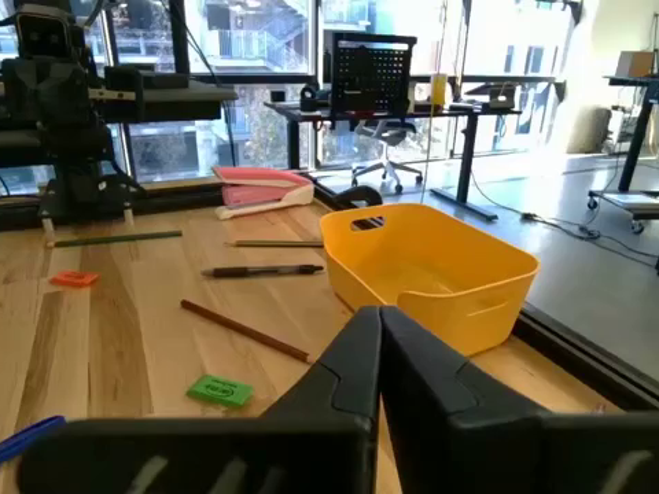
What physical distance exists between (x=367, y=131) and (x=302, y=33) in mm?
920

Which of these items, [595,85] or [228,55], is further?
[595,85]

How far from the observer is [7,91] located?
46.9 centimetres

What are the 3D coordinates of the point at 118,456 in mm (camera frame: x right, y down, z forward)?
(-17, 17, 36)

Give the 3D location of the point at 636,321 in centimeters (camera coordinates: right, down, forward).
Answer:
(143.2, 34.9, 202.1)

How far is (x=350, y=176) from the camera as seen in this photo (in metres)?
3.82

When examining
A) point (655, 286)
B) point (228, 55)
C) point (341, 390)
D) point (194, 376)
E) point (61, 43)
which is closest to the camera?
point (341, 390)

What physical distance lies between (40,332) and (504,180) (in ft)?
14.17

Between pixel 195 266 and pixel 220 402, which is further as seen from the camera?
pixel 195 266

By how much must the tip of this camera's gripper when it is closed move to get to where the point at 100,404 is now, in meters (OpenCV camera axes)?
(-0.185, 0.099, 0.226)

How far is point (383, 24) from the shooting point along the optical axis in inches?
142.03

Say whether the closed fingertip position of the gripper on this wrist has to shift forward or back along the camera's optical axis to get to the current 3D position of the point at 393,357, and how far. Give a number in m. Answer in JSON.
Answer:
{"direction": "back", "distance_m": 0.024}

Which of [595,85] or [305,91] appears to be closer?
[305,91]

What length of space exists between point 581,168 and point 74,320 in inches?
206.33

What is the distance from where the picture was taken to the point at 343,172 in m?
3.91

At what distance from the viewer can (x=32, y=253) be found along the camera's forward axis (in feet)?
1.88

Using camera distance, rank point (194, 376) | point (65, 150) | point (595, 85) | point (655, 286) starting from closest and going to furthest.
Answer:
1. point (194, 376)
2. point (65, 150)
3. point (655, 286)
4. point (595, 85)

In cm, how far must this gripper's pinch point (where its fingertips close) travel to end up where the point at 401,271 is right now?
43.0

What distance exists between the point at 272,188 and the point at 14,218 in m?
0.37

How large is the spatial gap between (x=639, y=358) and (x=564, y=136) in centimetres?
367.1

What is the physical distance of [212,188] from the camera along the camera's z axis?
79.1 cm

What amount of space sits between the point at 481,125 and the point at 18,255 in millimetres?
4549

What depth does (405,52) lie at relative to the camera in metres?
2.48

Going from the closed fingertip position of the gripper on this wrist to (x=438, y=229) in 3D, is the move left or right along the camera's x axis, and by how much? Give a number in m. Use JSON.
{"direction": "right", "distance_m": 0.112}

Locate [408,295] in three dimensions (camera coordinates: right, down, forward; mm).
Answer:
(58, 35, 323)

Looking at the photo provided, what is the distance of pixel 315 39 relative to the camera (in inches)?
137.70

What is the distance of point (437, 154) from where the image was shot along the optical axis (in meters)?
4.09
